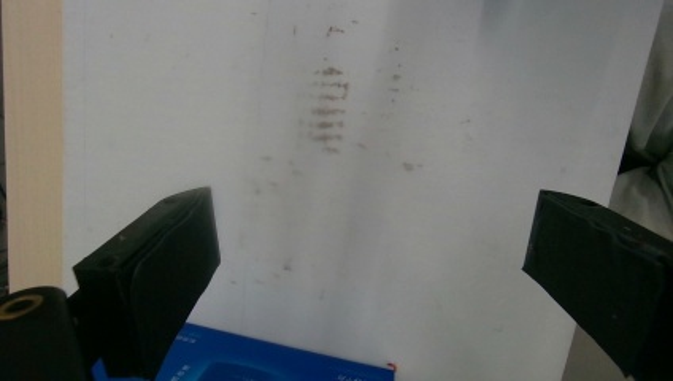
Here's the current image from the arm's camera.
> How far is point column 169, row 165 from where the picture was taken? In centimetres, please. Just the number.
32.8
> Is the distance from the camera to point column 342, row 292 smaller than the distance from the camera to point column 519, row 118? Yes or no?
no
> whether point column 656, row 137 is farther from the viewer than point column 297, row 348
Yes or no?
yes
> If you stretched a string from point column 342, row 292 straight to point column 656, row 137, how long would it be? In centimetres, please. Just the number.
40.7
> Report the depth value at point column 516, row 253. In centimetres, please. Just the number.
29.1
